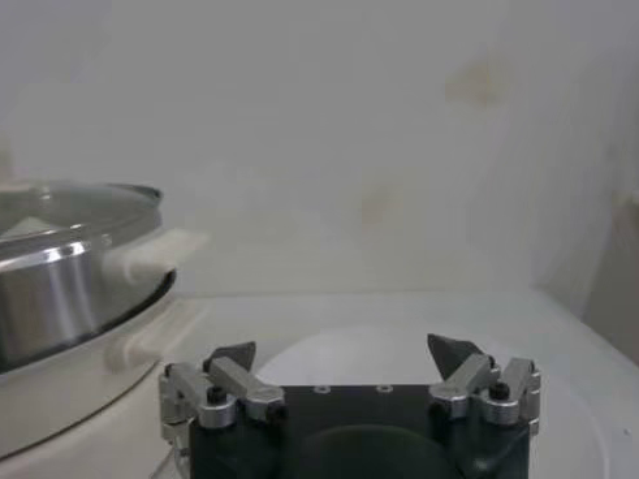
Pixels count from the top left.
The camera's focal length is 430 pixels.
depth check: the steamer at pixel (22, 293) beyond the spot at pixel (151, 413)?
no

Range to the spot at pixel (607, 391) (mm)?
The camera is 431 millimeters from the spot at pixel (607, 391).

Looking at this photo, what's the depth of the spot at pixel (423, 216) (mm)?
670 millimeters or so.

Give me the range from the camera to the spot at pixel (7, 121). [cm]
Looks like 63.8 centimeters.

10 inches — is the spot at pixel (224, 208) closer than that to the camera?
no

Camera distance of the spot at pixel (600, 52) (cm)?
I'd say 60.3 centimeters.

